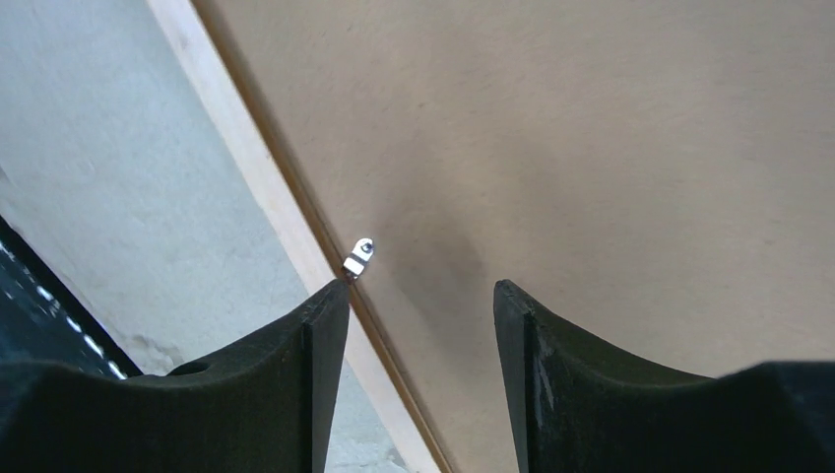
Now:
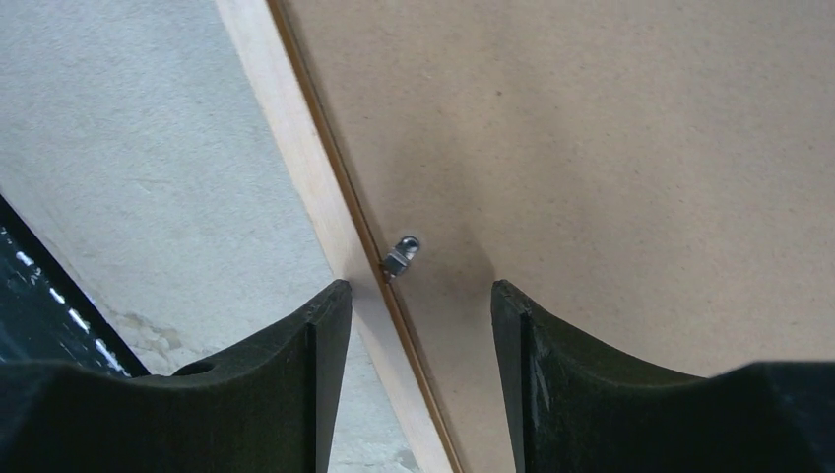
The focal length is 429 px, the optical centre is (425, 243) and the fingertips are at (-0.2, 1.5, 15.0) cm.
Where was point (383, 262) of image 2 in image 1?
[345, 265]
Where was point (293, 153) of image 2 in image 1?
[254, 175]
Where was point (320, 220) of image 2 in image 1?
[283, 232]
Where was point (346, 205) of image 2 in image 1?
[303, 217]
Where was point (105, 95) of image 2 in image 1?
[102, 144]
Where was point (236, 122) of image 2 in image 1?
[210, 156]
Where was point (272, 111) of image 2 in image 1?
[231, 141]
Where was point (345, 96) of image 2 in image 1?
[295, 122]
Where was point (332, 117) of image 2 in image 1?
[284, 141]
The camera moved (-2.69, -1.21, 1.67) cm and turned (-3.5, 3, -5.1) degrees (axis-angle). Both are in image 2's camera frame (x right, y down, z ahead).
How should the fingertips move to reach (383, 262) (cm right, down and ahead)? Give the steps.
Same point in image 1: (345, 265)
Lens distortion: small
Corrected for the turn = (345, 265) rotated by (3.5, -3, 5.1) degrees = (321, 231)
Parallax in x = 321 - 383 = -62 px
Pixels from centre = 321 - 425 = -104 px
Depth = (focal length · move right - pixels from centre · move ahead) / parallax = (429 · (-2.69) - (-104) · 1.67) / (-62) = (-1154.01 - (-173.68)) / (-62) = -980.33 / (-62) = 15.8 cm
Right of the camera = (x - centre x) · depth / focal length = (383 - 425) · 15.8 / 429 = -1.5 cm
Down from the camera = (y - centre y) · depth / focal length = (262 - 243) · 15.8 / 429 = 0.7 cm
From the fingertips = (right, down, depth) - fingertips = (-1.5, 0.7, 15.8) - (-0.2, 1.5, 15.0) = (-1.3, -0.8, 0.8) cm
Between the fingers? maybe
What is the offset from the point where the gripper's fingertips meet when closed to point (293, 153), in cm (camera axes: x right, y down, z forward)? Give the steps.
Same point in image 1: (254, 175)
Lens distortion: small
Corrected for the turn = (254, 175) rotated by (3.5, -3, 5.1) degrees = (233, 129)
Parallax in x = 233 - 293 = -60 px
Pixels from centre = 233 - 425 = -192 px
Depth = (focal length · move right - pixels from centre · move ahead) / parallax = (429 · (-2.69) - (-192) · 1.67) / (-60) = (-1154.01 - (-320.64)) / (-60) = -833.37 / (-60) = 13.9 cm
Right of the camera = (x - centre x) · depth / focal length = (293 - 425) · 13.9 / 429 = -4.3 cm
Down from the camera = (y - centre y) · depth / focal length = (153 - 243) · 13.9 / 429 = -2.9 cm
From the fingertips = (right, down, depth) - fingertips = (-4.3, -2.9, 13.9) - (-0.2, 1.5, 15.0) = (-4.1, -4.4, -1.1) cm
Between the fingers? no
